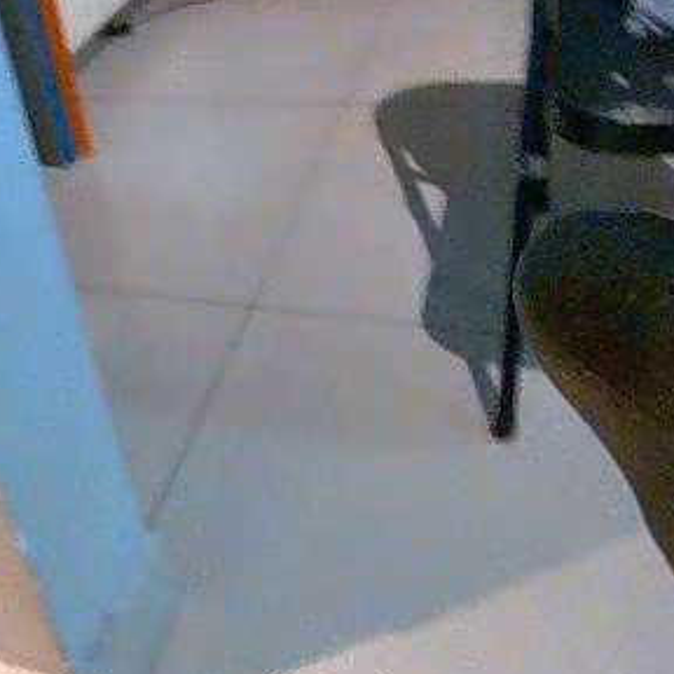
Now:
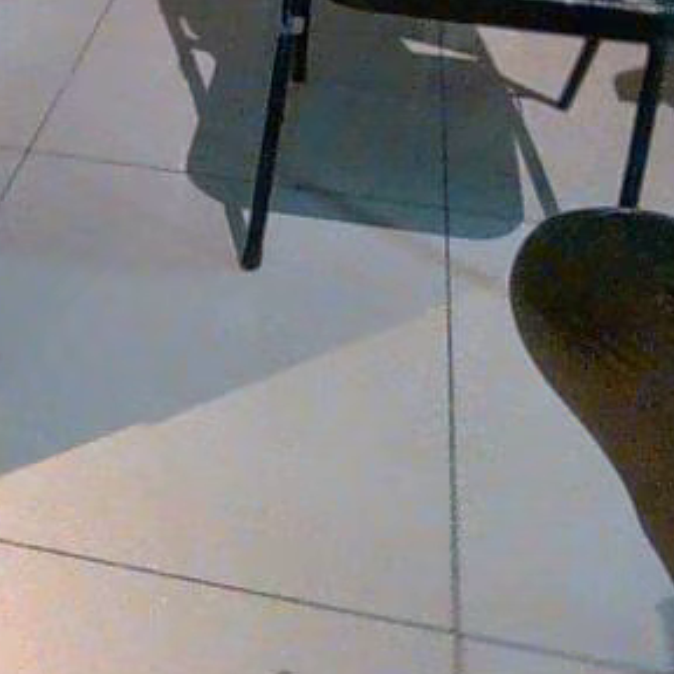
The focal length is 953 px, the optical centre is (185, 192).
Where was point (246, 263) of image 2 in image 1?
[499, 431]
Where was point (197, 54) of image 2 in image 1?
[424, 189]
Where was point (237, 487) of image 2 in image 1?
out of view
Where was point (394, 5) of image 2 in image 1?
[657, 148]
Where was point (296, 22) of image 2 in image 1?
[536, 163]
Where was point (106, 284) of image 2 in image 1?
[342, 460]
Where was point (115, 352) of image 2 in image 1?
[357, 542]
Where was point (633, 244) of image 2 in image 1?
on the gripper
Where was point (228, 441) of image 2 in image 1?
[495, 659]
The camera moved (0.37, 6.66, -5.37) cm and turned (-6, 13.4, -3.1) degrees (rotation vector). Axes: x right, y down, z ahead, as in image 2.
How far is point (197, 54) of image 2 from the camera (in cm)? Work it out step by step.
Same point in image 1: (424, 189)
Lens distortion: small
Corrected for the turn = (424, 189) rotated by (6, -13.4, 3.1) degrees = (199, 97)
Shift in y = 97 - 54 = 43 px
Pixels from centre = 97 - 192 = -95 px
Depth = (focal length * move down - pixels from centre * move ahead) / shift = (953 * 6.66 - (-95) * (-5.37)) / 43 = (6346.98 - 510.15) / 43 = 5836.83 / 43 = 135.7 cm
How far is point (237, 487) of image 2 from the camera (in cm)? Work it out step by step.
Same point in image 1: out of view, so can't triangulate
Estimated depth ~ 83.6 cm
